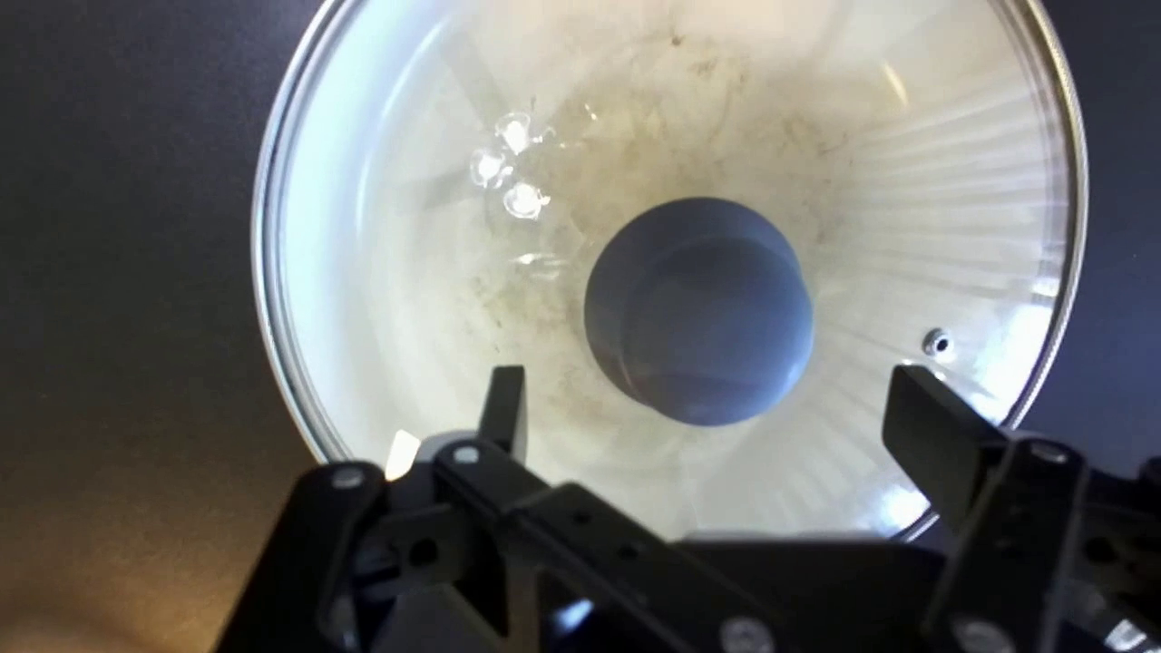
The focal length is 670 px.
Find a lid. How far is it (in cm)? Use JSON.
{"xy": [493, 125], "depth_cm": 26.3}
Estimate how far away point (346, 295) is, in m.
0.26
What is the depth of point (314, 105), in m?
0.20
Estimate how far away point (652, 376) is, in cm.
17.7
